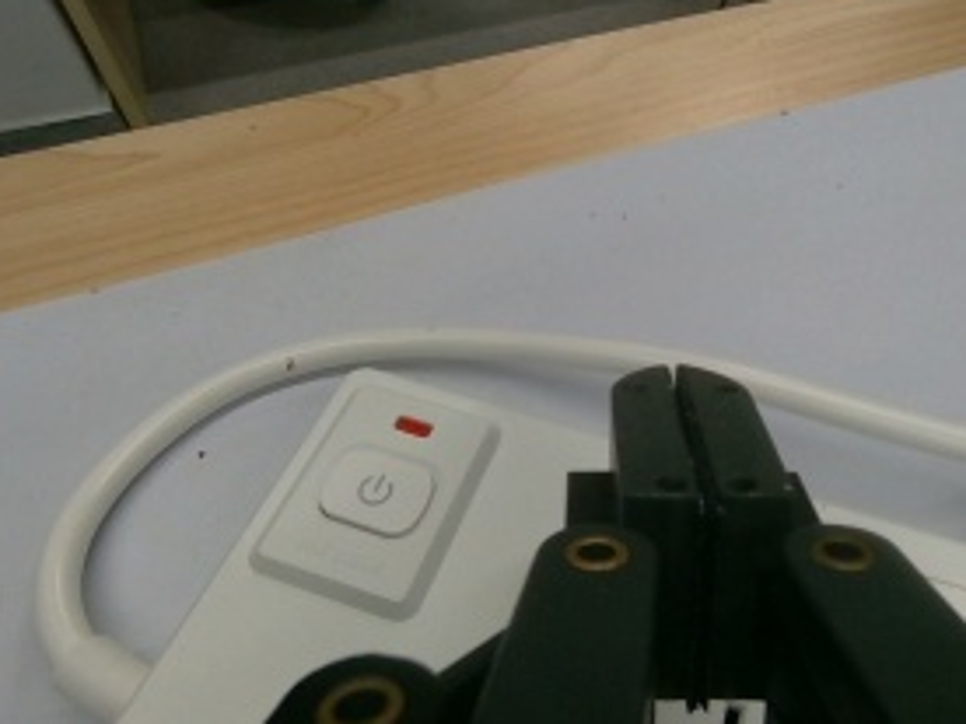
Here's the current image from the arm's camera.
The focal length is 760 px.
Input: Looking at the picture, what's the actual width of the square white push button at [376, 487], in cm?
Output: 1.8 cm
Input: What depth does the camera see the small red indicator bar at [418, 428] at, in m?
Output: 0.135 m
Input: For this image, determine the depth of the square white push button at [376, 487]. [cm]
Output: 12.7 cm
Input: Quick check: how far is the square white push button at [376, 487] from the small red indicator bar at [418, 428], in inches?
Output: 0.5 in
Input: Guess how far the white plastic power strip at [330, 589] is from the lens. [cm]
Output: 11.8 cm
